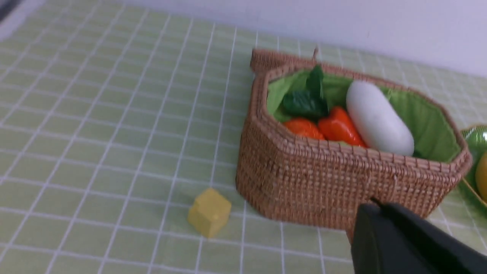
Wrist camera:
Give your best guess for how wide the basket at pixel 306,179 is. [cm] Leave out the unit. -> 23.5
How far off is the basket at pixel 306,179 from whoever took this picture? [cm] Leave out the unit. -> 36.9
